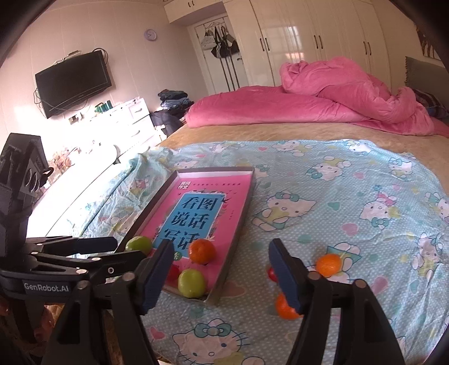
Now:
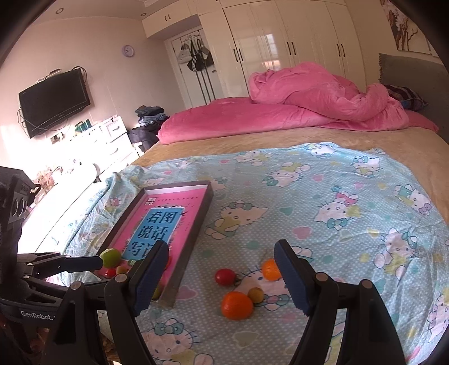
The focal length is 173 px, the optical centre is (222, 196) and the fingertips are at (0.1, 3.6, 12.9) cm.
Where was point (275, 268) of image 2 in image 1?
[332, 264]
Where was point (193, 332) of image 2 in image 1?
[242, 334]
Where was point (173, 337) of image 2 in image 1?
[217, 339]
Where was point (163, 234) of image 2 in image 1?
[203, 221]
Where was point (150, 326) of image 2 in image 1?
[189, 327]
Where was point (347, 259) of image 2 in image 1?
[390, 258]
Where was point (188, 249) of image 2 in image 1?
[235, 240]
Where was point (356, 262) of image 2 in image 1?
[397, 262]
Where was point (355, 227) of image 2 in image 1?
[395, 228]
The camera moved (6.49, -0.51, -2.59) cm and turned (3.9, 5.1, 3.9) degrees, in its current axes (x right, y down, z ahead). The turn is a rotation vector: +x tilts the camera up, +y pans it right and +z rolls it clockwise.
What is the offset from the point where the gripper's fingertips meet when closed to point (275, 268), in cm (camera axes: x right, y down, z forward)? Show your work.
Same point in image 1: (332, 264)
Lens distortion: too large to triangulate
Depth by eye: about 22.1 cm
Right of the camera: about 7.5 cm
Down from the camera: about 10.1 cm
From the fingertips = (right, down, depth) - fingertips = (7.5, 10.1, 22.1) - (0.1, 3.6, 12.9) = (7.4, 6.5, 9.2) cm
Would the fingertips close on that exact spot? no
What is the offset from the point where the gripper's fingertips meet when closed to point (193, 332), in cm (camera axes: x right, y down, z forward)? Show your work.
Same point in image 1: (242, 334)
Lens distortion: too large to triangulate
Depth by eye: about 18.5 cm
Right of the camera: about -4.1 cm
Down from the camera: about 19.2 cm
From the fingertips = (right, down, depth) - fingertips = (-4.1, 19.2, 18.5) - (0.1, 3.6, 12.9) = (-4.2, 15.6, 5.6) cm
Would the fingertips close on that exact spot? no
